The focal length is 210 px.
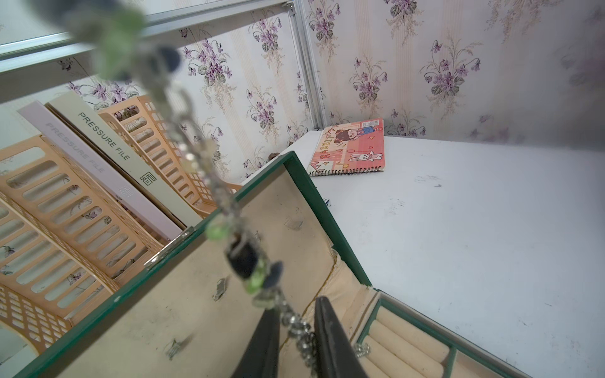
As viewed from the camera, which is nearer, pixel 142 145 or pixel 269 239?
pixel 269 239

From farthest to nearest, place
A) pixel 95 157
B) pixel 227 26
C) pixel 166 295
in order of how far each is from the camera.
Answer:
pixel 227 26
pixel 95 157
pixel 166 295

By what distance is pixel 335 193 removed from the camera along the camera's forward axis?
0.465 metres

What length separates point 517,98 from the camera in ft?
1.524

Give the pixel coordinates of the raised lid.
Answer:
(183,305)

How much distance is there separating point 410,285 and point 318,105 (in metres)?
0.675

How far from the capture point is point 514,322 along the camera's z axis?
22.5 cm

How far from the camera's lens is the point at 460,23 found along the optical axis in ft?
1.527

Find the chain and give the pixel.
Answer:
[242,260]

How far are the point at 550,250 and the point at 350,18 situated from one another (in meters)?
0.643

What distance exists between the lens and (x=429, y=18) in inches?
19.47

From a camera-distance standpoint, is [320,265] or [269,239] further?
[320,265]

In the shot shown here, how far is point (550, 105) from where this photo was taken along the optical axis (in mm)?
437

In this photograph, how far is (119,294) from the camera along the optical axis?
4.64 inches

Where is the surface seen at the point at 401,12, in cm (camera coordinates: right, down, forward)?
(25.3, -40.1, 52.3)

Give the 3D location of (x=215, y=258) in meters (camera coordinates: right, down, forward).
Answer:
(-0.061, 0.049, 0.155)

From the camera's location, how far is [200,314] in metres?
0.147

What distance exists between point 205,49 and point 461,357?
2.260ft

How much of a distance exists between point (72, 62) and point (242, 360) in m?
0.573
